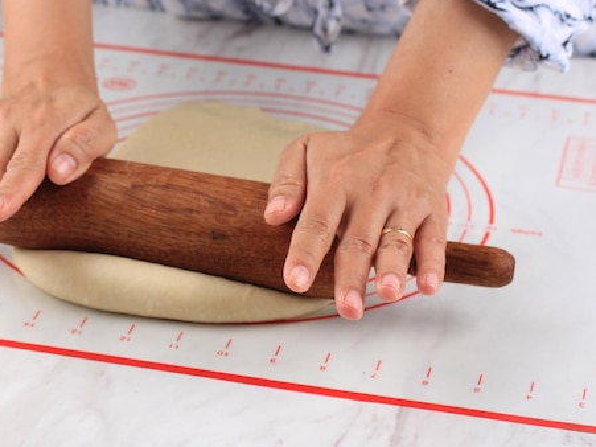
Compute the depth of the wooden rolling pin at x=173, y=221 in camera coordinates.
The range from the camera to the wooden rolling pin at x=173, y=221 is 954 millimetres.

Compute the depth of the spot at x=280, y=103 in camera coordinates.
The range from the camera to the spot at x=280, y=103 is 1195 millimetres.

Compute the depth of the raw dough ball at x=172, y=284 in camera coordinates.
The range from the camera to the raw dough ball at x=172, y=284 is 950 millimetres.

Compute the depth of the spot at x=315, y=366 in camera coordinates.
The range from the camera to the spot at x=315, y=366 is 919 millimetres.

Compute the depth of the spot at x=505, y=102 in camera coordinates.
The range from the camera to the spot at x=505, y=102 is 1194 millimetres.

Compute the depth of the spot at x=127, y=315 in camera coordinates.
The range from the camera to the spot at x=127, y=315 is 961 millimetres.

